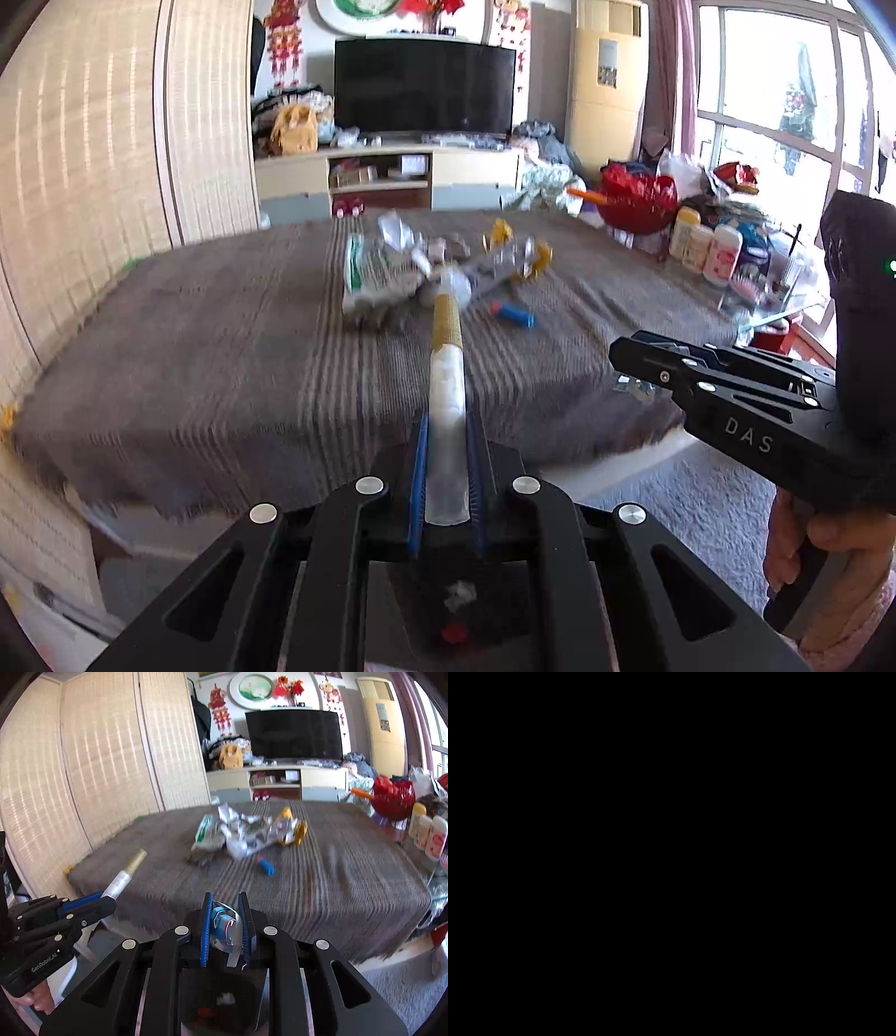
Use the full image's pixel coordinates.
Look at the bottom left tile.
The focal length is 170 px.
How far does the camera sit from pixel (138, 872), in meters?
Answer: 0.349 meters
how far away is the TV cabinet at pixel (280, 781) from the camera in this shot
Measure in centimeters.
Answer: 154.7 centimeters
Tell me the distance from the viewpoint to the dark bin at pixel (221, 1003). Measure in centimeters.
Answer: 36.0 centimeters
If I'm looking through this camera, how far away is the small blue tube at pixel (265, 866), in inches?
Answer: 11.0 inches
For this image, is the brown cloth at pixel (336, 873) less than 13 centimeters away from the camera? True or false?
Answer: false
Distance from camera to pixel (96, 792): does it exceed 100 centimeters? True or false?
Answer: false
